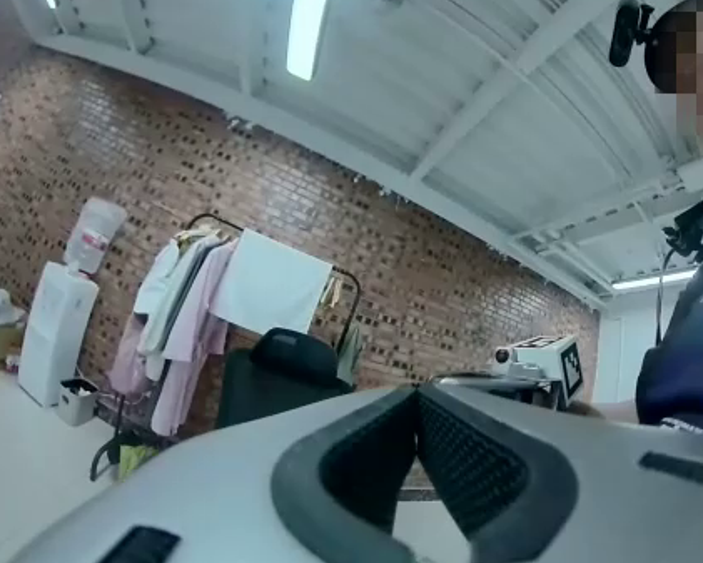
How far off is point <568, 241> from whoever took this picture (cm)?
approximately 186.2cm

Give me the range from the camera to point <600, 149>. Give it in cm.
approximately 109.3cm

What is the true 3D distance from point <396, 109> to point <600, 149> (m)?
approximately 1.599m

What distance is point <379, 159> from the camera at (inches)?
approximately 82.4in

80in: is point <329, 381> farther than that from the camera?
no

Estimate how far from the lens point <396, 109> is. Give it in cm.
approximately 169.2cm

